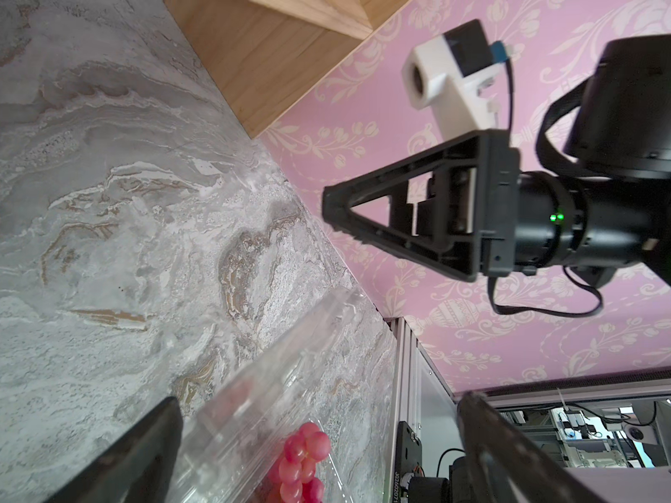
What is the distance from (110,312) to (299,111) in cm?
40.3

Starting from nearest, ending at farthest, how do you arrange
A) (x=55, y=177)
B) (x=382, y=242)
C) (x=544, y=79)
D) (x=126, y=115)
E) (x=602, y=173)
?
(x=382, y=242)
(x=602, y=173)
(x=55, y=177)
(x=126, y=115)
(x=544, y=79)

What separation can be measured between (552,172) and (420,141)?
0.30 m

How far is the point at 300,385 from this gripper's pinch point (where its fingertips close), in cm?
26.9

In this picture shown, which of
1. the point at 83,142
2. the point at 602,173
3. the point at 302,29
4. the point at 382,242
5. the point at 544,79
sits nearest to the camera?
the point at 382,242

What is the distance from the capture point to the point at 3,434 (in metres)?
0.15

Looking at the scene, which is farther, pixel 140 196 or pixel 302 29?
pixel 302 29

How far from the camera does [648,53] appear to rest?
14.5cm

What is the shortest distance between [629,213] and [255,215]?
34.6 centimetres

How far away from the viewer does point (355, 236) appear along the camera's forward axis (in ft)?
0.49

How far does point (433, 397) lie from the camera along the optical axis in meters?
0.65

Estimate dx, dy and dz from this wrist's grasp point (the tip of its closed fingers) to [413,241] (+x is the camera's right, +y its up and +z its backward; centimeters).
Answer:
(4.2, 5.4, -4.4)

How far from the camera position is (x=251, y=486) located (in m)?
0.25

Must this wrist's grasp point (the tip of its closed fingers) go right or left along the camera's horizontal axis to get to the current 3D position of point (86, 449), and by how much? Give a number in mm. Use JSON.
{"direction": "left", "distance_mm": 155}

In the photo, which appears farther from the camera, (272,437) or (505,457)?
(272,437)

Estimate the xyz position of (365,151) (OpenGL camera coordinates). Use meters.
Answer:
(0.050, 0.164, -0.495)

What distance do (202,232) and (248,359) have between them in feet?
0.45

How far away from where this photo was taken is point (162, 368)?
224 millimetres

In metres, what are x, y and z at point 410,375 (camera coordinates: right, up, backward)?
(0.154, -0.240, -0.599)

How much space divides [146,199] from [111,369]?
0.14 metres

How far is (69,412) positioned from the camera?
0.17 m

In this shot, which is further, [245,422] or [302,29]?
[302,29]

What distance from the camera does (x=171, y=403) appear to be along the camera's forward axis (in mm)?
88

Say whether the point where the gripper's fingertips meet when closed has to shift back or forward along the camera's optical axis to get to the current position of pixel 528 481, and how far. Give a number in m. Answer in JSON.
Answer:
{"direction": "back", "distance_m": 0.028}

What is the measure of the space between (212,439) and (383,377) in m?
0.34

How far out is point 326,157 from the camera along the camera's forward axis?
516mm

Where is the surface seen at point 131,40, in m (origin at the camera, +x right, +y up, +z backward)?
(-0.230, 0.223, -0.303)
